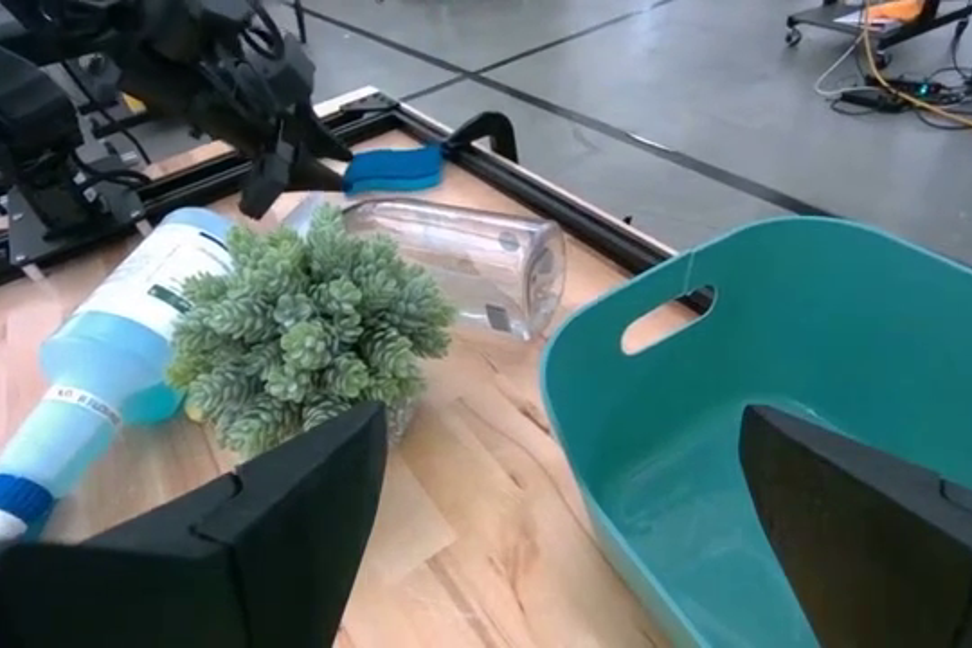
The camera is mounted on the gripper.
<question>which way to nudge the arm for the printed label seen at (65, 395), left or right</question>
<answer>left</answer>
<question>what's the forward distance to the printed label seen at (65, 395) from the fingertips along the gripper's axis</question>
<answer>217 millimeters</answer>
